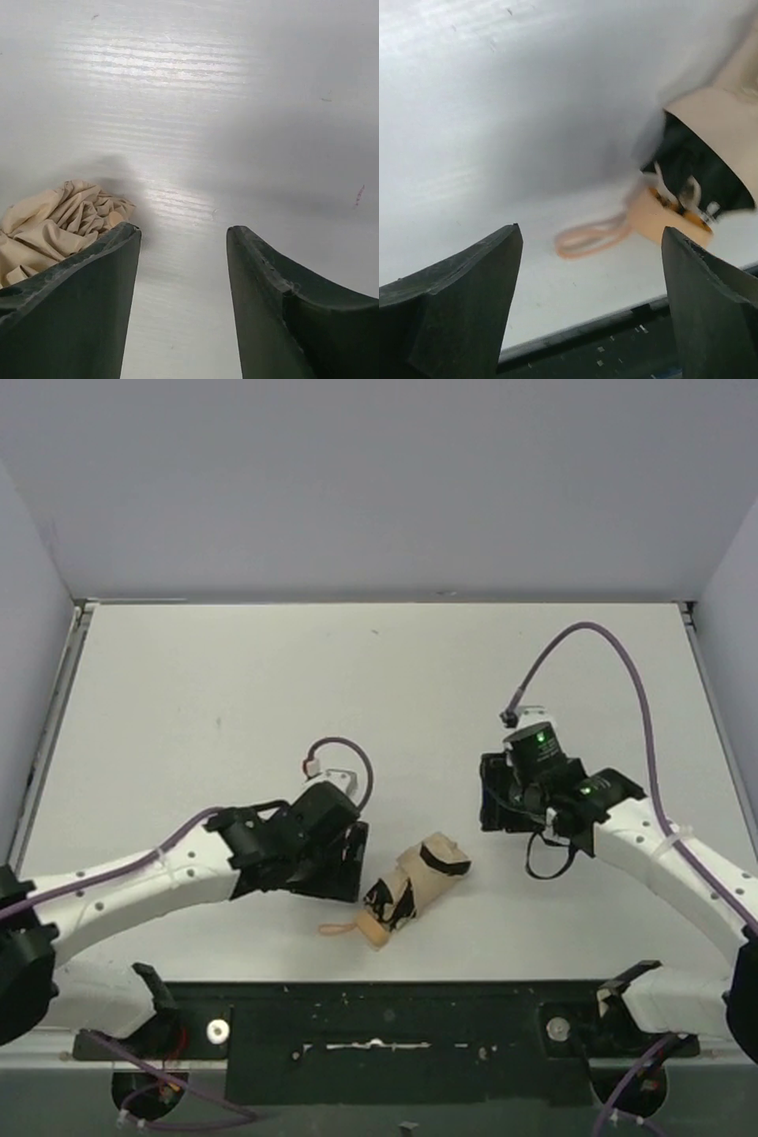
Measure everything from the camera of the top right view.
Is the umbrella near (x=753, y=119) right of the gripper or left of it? Right.
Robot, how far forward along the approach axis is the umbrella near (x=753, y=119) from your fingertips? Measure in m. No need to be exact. Approximately 0.05 metres.
